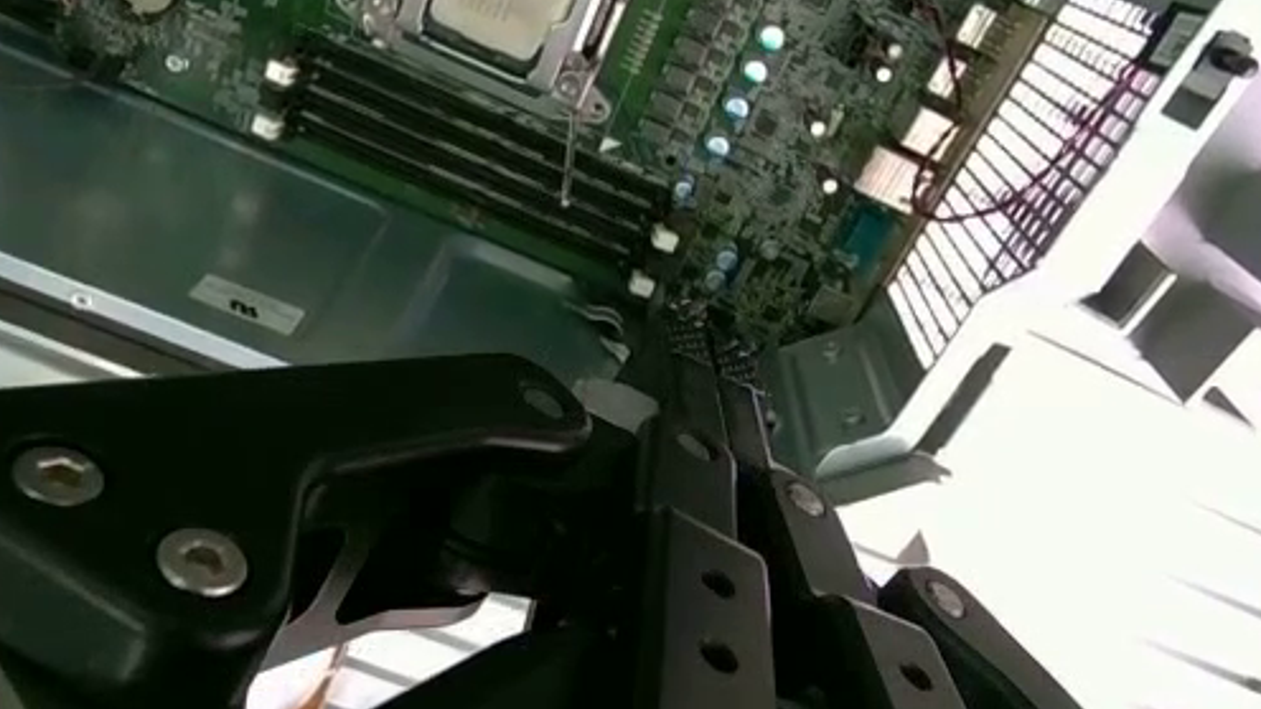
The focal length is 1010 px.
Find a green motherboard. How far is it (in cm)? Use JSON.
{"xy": [751, 39], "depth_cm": 34.9}
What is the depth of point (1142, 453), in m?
0.455
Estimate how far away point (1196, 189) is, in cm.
38.5
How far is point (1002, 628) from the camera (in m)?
0.116
